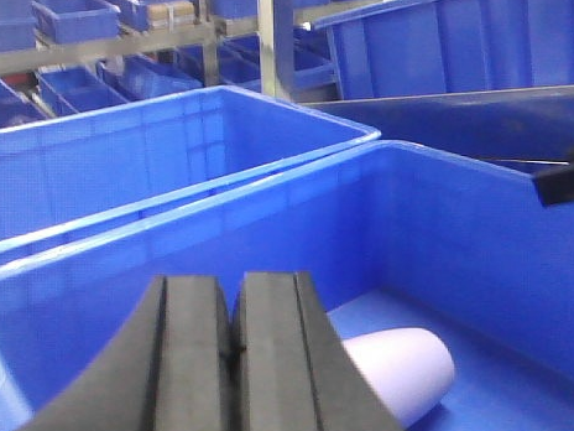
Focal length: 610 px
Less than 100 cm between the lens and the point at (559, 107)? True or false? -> true
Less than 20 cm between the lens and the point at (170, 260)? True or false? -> false
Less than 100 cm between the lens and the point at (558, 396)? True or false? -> true
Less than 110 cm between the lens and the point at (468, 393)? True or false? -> true
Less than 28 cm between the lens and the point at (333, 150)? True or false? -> false
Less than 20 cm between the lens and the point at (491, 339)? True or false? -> false
